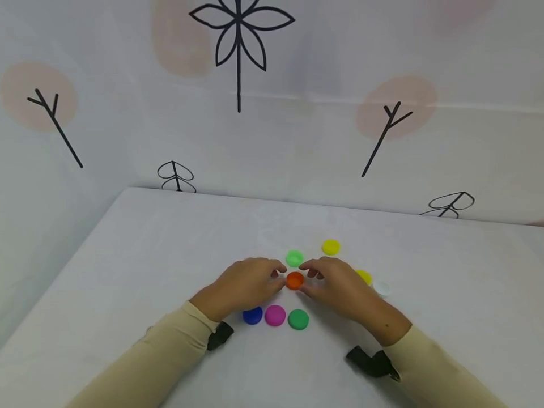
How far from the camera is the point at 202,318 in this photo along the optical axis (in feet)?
1.043

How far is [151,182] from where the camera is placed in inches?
24.96

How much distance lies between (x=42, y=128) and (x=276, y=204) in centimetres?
48.4

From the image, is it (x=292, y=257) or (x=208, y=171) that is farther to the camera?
(x=208, y=171)

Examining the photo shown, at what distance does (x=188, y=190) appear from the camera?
0.662m

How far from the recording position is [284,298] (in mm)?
457

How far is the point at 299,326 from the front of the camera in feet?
1.388

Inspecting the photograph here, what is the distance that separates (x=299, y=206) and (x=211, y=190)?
0.220m

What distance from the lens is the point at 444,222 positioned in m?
0.621

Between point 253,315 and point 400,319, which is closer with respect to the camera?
point 400,319

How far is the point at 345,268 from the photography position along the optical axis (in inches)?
16.23

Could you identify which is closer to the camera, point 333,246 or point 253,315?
point 253,315

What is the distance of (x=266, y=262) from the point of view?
16.51 inches

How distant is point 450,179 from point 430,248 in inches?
6.19

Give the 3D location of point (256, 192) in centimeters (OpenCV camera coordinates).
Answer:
(-3.7, -2.9, 62.9)

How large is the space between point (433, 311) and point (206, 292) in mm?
381

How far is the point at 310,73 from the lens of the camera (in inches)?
15.94

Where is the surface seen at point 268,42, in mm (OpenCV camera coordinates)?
(-6, -253, 376)

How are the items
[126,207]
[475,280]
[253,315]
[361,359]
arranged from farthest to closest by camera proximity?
[126,207], [475,280], [253,315], [361,359]

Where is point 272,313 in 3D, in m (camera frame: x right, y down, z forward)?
(0.000, 0.196, 0.431)

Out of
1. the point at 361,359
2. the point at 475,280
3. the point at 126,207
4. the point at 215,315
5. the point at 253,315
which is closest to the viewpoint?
the point at 215,315

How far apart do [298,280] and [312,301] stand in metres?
0.044

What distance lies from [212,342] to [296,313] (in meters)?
0.143
